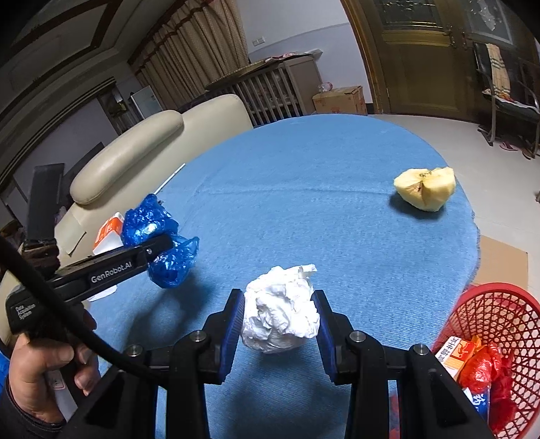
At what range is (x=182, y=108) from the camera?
3373mm

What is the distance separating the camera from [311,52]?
1.859m

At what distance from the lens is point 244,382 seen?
0.161 meters

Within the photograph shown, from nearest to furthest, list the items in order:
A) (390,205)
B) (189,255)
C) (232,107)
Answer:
(189,255), (390,205), (232,107)

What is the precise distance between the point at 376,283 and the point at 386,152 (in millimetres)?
276

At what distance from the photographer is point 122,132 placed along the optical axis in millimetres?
3458

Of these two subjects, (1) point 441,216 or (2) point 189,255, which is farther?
(1) point 441,216

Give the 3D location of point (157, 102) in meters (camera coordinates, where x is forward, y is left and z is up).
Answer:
(3.572, 2.295, 2.436)

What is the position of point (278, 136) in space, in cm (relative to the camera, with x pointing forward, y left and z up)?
(61.0, -2.4, 24.5)

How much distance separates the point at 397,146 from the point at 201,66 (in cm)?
349.9

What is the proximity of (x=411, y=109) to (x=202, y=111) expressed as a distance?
2236mm

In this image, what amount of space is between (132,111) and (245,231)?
475.6 cm

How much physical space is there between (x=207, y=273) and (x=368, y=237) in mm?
217

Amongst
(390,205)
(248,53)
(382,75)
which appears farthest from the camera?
(248,53)

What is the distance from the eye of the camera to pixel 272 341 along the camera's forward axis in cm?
10.0

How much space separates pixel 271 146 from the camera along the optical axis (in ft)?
1.853

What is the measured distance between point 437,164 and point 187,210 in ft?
1.676

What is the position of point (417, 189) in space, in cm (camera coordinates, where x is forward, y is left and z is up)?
(21.0, -17.0, 3.9)

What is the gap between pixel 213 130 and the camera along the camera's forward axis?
2.917 feet

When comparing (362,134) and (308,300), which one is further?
(362,134)

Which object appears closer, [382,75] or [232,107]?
[232,107]

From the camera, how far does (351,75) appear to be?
1.938m

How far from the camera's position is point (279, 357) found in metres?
0.171
